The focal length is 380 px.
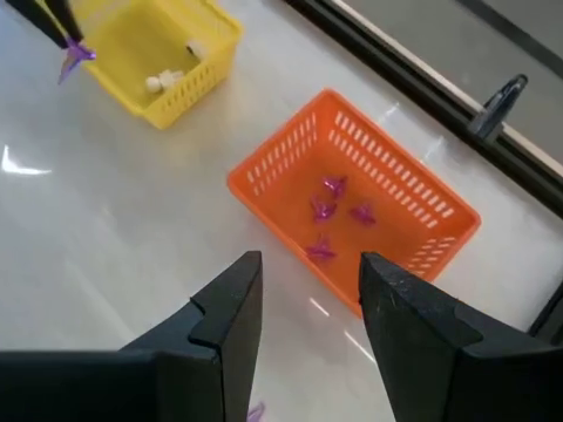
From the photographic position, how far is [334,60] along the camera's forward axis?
0.369 m

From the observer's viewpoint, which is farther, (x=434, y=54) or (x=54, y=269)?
(x=434, y=54)

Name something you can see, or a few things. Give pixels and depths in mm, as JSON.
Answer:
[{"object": "orange basket", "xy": [357, 205], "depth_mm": 324}]

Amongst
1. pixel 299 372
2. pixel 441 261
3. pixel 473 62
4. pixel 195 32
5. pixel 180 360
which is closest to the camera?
pixel 180 360

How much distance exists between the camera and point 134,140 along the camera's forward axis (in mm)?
341

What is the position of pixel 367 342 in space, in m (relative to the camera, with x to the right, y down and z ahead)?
(0.068, 0.104, 0.300)

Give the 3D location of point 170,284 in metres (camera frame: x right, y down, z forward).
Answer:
(-0.089, 0.059, 0.308)

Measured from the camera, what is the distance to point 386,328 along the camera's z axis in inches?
3.44

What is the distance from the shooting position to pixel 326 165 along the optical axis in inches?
13.16

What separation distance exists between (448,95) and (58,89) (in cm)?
35.8

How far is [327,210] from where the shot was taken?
0.323 meters

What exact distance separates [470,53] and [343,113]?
53.61 inches

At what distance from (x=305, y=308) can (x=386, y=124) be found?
182 millimetres

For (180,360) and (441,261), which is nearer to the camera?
(180,360)

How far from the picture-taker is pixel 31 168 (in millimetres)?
331

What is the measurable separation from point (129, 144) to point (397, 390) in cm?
31.9

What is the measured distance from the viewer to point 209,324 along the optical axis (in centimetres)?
6.6

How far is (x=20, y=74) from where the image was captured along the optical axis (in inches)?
14.03
